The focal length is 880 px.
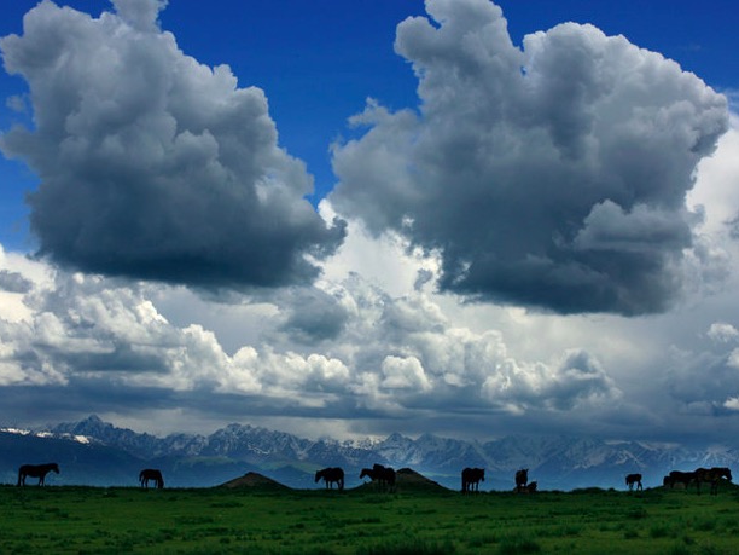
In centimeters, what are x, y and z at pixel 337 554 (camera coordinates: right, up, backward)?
(-154, -1334, -4232)

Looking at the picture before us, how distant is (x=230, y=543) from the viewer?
2003 inches

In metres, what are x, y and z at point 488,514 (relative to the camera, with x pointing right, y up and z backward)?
(10.03, -20.00, -74.37)

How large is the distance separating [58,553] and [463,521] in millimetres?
30499

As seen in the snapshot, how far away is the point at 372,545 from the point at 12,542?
23.6m

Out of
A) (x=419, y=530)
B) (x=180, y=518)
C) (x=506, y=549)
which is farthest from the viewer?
(x=180, y=518)

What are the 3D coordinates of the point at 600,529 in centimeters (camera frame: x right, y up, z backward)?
(1297, -1412, -4958)

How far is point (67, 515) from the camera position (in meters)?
72.5

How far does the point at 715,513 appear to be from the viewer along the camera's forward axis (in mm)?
65210

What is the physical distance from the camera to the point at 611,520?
2355 inches

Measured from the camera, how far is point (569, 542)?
42925 millimetres

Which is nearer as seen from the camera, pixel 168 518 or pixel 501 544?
pixel 501 544

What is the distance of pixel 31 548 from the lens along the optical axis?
48.4 m

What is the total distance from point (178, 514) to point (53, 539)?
953 inches

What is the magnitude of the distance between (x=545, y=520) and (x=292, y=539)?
21383mm

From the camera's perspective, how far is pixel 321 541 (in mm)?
49609

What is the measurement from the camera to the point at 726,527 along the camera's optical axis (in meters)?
47.1

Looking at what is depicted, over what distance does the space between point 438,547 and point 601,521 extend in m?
23.3

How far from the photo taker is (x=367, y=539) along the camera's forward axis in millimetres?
49156

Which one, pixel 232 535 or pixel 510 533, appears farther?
pixel 232 535

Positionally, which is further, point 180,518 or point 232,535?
point 180,518

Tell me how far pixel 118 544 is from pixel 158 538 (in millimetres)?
4208

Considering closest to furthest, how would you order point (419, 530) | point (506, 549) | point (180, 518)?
point (506, 549) < point (419, 530) < point (180, 518)
